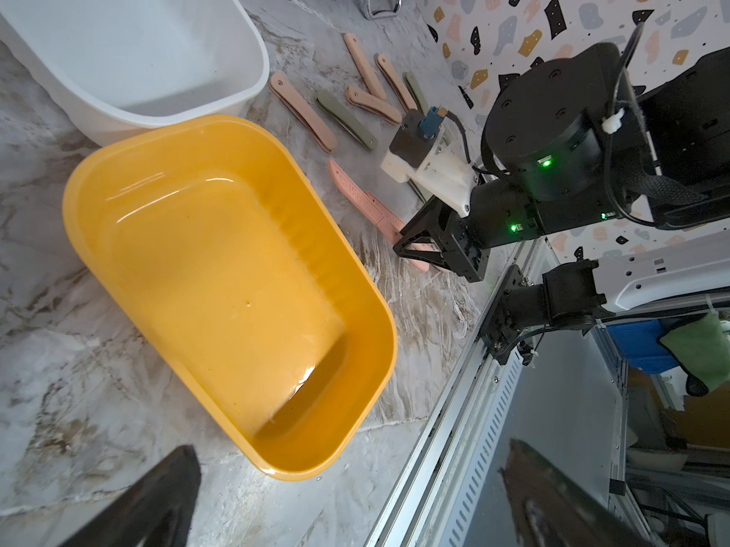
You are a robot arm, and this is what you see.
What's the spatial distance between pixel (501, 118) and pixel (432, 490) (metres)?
Around 0.361 m, point to point.
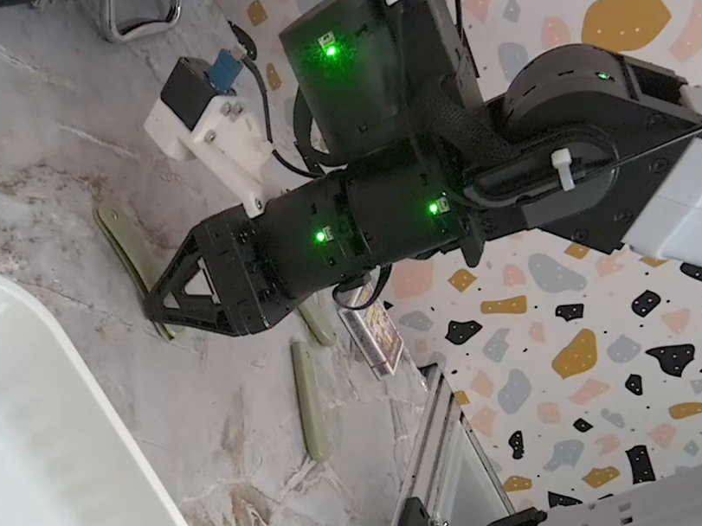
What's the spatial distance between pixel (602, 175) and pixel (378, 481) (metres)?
Around 0.372 m, point to point.
